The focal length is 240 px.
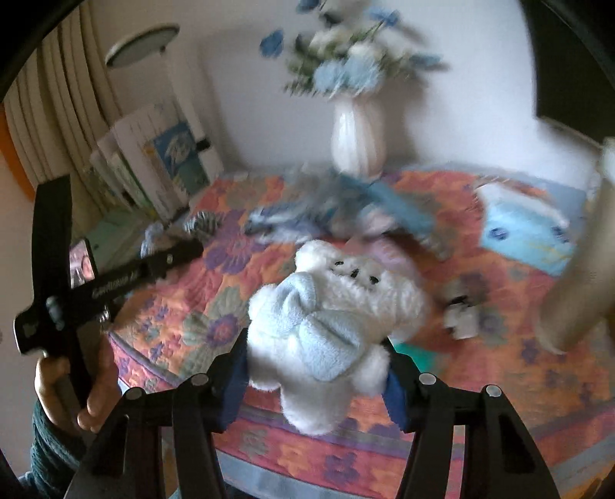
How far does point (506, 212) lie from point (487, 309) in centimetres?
11.6

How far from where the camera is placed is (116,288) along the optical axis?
9.2 centimetres

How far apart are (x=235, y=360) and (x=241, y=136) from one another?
0.580m

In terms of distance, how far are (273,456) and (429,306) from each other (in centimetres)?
19.9

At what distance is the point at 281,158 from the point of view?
0.538 metres

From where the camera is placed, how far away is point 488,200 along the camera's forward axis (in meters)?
0.221

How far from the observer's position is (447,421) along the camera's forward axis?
0.050 metres

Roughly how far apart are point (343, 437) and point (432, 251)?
0.222 metres

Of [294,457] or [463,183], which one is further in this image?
[463,183]

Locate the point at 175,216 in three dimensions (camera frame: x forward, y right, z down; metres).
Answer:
(0.529, -0.343, -0.136)

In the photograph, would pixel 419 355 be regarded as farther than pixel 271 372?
Yes

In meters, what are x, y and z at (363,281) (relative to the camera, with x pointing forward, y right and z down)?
(0.112, 0.026, 0.006)

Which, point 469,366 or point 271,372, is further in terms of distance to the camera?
point 469,366

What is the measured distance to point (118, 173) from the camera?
39.3 cm

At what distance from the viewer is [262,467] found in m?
0.142

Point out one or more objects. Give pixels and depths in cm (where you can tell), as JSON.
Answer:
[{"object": "desk", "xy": [501, 380]}, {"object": "white plush toy", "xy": [338, 306], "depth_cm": 10.1}]

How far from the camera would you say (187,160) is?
1.700 feet

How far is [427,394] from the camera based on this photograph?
6.4 cm
